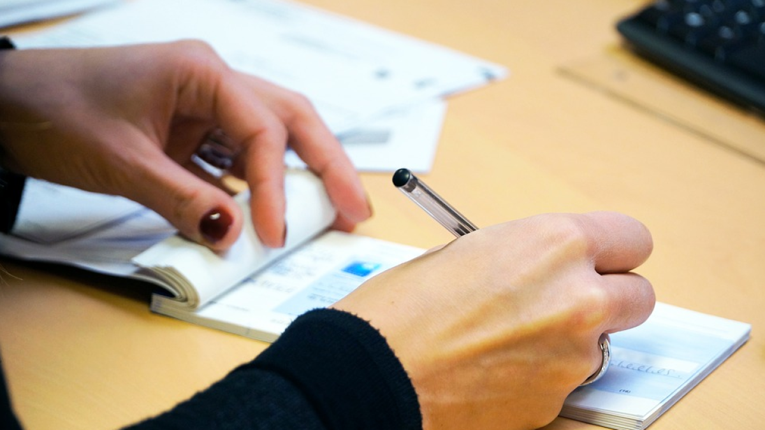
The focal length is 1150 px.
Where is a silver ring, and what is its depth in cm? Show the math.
Location: (605, 361)
Edges: (589, 384), (609, 337)
Apparent span = √((609 - 589)² + (384 - 337)²) = 51 px
Real span ≈ 1.6 cm
Distance from the camera = focal length · real span / apparent span = 1150 · 1.6 / 51 = 36.1 cm
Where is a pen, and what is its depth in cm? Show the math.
Location: (432, 202)
Edges: (394, 173), (468, 232)
Apparent span = √((468 - 394)² + (232 - 173)²) = 95 px
Real span ≈ 3.1 cm
Distance from the camera = focal length · real span / apparent span = 1150 · 3.1 / 95 = 37.5 cm
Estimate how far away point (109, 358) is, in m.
0.378
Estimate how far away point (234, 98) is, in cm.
43.5
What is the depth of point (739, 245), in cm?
43.5
